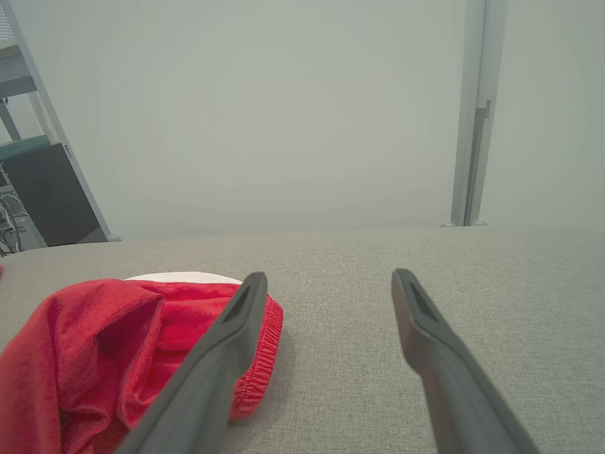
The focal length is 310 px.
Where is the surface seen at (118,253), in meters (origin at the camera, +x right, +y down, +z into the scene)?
(-0.292, 0.044, 0.510)

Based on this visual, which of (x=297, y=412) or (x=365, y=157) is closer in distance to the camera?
(x=297, y=412)

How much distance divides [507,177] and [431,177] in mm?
166

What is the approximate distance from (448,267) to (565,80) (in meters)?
0.544

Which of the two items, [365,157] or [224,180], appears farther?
[224,180]

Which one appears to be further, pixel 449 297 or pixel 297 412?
pixel 449 297

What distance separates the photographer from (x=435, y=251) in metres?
0.377

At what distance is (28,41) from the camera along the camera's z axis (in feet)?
2.457

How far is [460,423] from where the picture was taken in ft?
0.180

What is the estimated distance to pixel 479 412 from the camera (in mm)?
55

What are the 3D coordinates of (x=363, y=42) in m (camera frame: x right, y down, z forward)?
(0.122, -0.367, 0.636)

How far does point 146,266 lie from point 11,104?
155.5 cm

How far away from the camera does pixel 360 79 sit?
0.661m

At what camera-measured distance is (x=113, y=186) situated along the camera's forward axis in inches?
34.87

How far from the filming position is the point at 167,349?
20.0 centimetres

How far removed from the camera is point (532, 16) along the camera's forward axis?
22.11 inches

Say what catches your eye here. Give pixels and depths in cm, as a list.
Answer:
- pale partition wall (300, 126): 71.9 cm
- garment (110, 340): 19.1 cm

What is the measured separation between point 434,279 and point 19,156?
1526 millimetres
